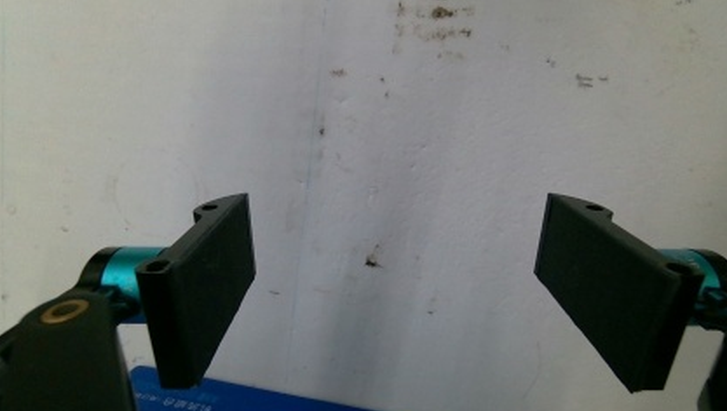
The real-world distance between point <319, 141> and point <156, 187> is approximately 9.7 centimetres.
The photo places point <516, 108> at a depth of 19.6 centimetres.
Looking through the camera, point <156, 187> is about 21.3 centimetres away.
The camera sees point <319, 141> at a depth of 20.5 centimetres.
As far as I can tell, point <368, 58> is 19.9 centimetres from the camera.
The range from the camera to point <335, 298> is 21.3 centimetres.
